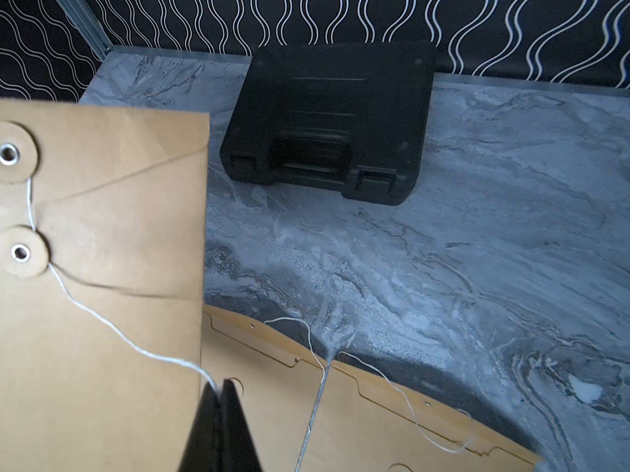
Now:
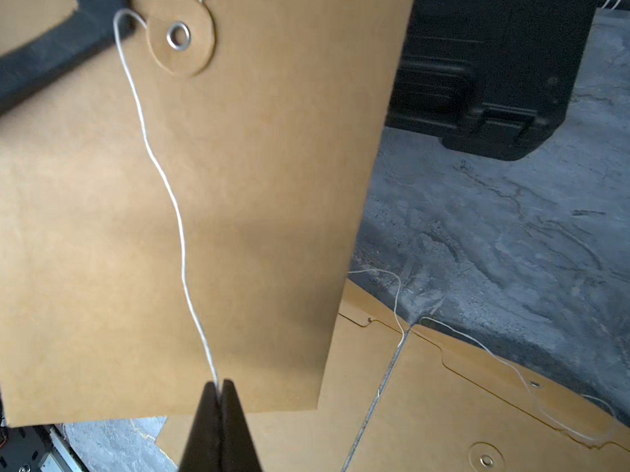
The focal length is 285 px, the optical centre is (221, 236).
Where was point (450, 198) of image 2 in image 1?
[352, 240]
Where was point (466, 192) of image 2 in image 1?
[365, 234]
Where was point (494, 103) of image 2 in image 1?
[365, 165]
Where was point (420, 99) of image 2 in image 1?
[317, 159]
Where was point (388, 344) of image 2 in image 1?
[313, 380]
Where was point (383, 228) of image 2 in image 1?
[302, 273]
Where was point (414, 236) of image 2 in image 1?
[327, 277]
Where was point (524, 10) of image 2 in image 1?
[381, 88]
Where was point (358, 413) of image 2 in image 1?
[292, 452]
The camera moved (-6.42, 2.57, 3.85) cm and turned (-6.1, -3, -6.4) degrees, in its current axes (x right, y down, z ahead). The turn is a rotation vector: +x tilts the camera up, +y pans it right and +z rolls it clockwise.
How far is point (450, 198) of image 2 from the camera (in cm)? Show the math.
Same point in image 1: (352, 240)
Lens distortion: small
Corrected for the turn = (352, 240) rotated by (6.1, 3, 6.4) degrees = (371, 225)
Shift in x = 371 - 450 = -79 px
Pixels from centre = 371 - 221 = 150 px
Depth = (focal length * move right - pixels from centre * move ahead) / shift = (285 * (-6.42) - 150 * 3.85) / (-79) = (-1829.7 - 577.5) / (-79) = -2407.2 / (-79) = 30.5 cm
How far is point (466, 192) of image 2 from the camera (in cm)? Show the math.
Same point in image 1: (365, 234)
Lens distortion: small
Corrected for the turn = (365, 234) rotated by (6.1, 3, 6.4) degrees = (386, 221)
Shift in x = 386 - 466 = -80 px
Pixels from centre = 386 - 221 = 165 px
Depth = (focal length * move right - pixels from centre * move ahead) / shift = (285 * (-6.42) - 165 * 3.85) / (-80) = (-1829.7 - 635.25) / (-80) = -2464.95 / (-80) = 30.8 cm
